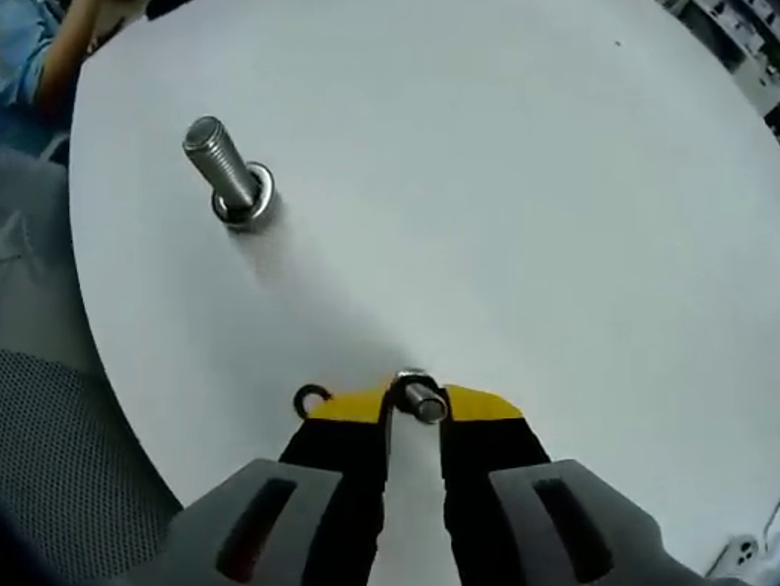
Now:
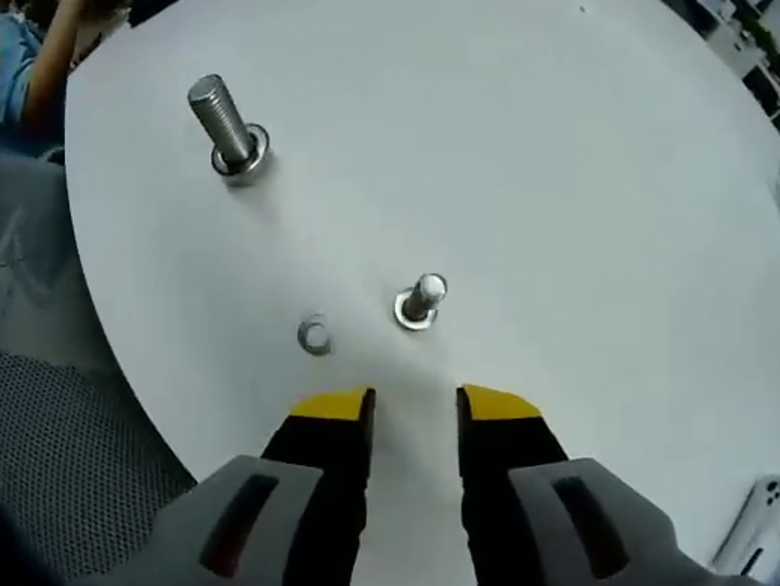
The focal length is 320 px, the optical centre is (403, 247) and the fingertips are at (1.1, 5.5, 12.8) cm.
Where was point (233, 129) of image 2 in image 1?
[234, 175]
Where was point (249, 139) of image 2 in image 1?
[253, 183]
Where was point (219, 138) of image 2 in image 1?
[218, 184]
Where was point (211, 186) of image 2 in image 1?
[212, 228]
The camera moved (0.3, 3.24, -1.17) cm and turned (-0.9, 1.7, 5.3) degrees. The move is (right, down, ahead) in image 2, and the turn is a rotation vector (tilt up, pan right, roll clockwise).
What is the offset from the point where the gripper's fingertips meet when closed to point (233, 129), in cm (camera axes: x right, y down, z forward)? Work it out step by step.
Match in image 1: (234, 175)
Lens distortion: too large to triangulate
Depth ~ 13.4 cm
Right of the camera ~ -8.4 cm
Down from the camera ~ -5.9 cm
Offset = (right, down, depth) - fingertips = (-8.4, -5.9, 13.4) - (1.1, 5.5, 12.8) = (-9.5, -11.4, 0.6) cm
Between the fingers? no
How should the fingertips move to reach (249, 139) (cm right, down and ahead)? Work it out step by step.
Match in image 1: (253, 183)
Lens distortion: too large to triangulate
Depth ~ 15.0 cm
Right of the camera ~ -8.2 cm
Down from the camera ~ -5.8 cm
Offset = (right, down, depth) - fingertips = (-8.2, -5.8, 15.0) - (1.1, 5.5, 12.8) = (-9.3, -11.3, 2.2) cm
Between the fingers? no
